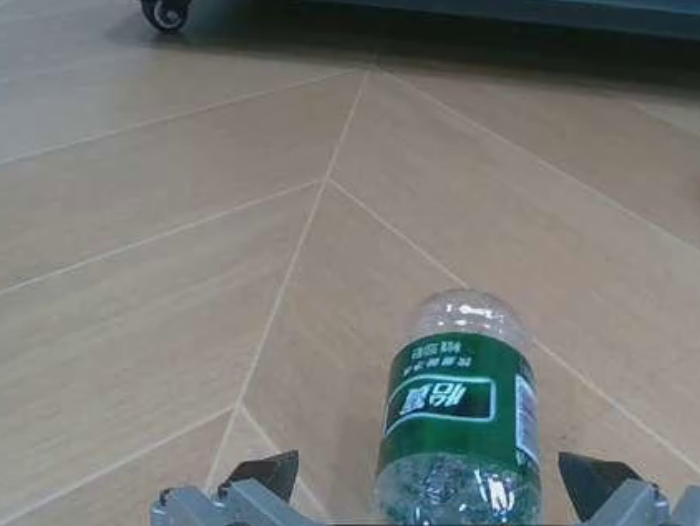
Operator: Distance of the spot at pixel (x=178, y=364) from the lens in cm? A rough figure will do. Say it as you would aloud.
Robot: Thirty centimetres.
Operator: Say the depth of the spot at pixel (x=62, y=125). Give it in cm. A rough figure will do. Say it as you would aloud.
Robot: Fifty centimetres.
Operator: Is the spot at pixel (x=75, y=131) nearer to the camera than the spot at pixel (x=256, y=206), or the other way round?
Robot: The spot at pixel (x=256, y=206).
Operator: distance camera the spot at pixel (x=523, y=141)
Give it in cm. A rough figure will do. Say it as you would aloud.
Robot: Forty-nine centimetres.
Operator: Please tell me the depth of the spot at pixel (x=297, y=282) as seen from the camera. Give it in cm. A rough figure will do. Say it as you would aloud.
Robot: Thirty-five centimetres.
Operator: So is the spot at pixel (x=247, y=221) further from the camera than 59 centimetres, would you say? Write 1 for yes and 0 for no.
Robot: 0
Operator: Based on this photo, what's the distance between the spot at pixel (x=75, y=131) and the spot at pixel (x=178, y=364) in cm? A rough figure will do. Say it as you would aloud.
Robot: Twenty-six centimetres.
